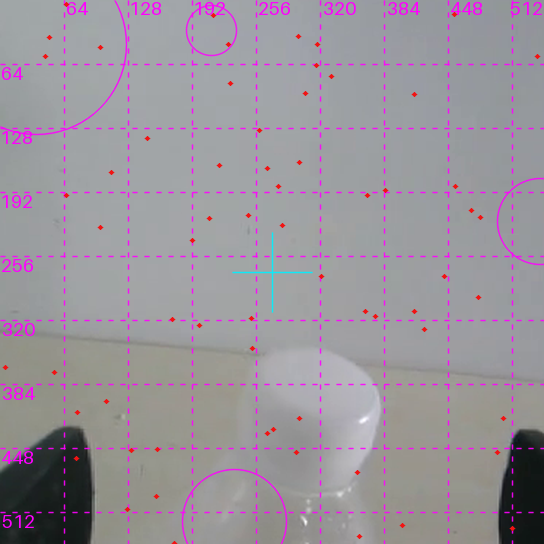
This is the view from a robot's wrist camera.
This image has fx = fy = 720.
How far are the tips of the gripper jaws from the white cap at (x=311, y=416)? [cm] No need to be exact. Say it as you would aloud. Four centimetres
